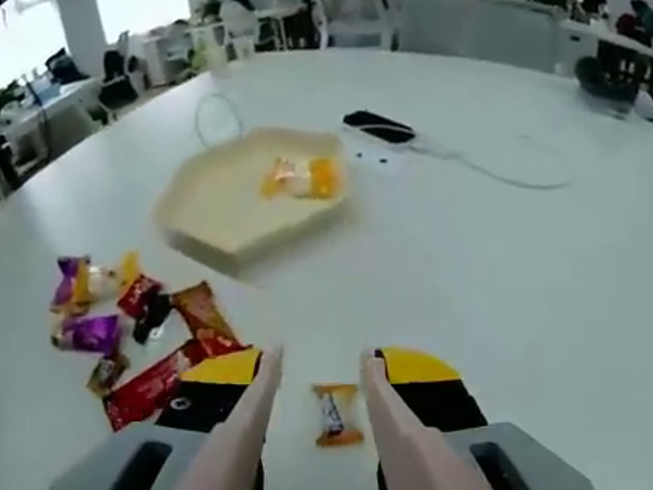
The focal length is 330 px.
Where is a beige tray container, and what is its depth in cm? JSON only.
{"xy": [226, 220], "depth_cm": 32.7}
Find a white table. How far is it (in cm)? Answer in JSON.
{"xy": [565, 279], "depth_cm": 21.5}
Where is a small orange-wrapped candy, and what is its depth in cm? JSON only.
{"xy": [336, 414], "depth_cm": 16.5}
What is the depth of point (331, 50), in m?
0.955
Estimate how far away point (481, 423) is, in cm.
5.8
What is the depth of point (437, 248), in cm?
26.9
